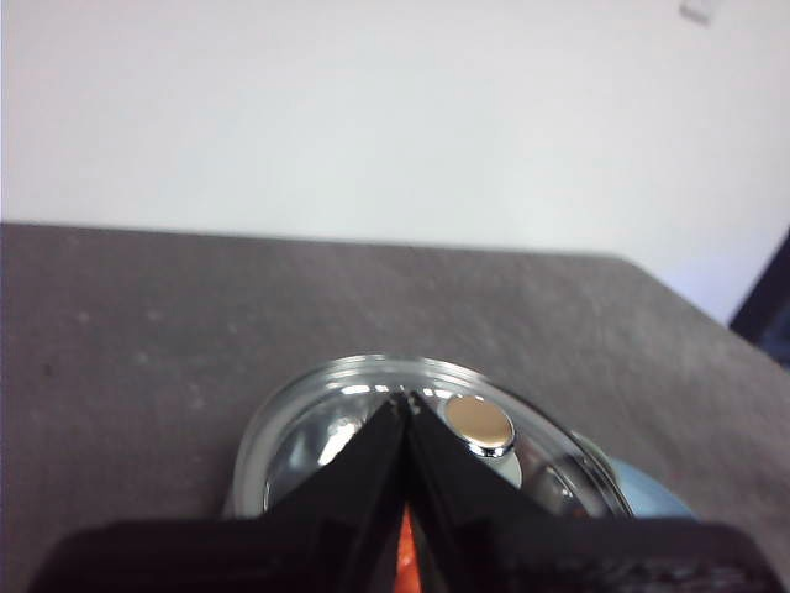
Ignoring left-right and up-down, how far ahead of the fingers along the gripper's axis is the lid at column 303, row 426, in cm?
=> Roughly 19.2 centimetres.
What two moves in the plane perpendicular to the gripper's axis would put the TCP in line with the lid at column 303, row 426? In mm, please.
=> Move 65 millimetres to the left and 132 millimetres down.
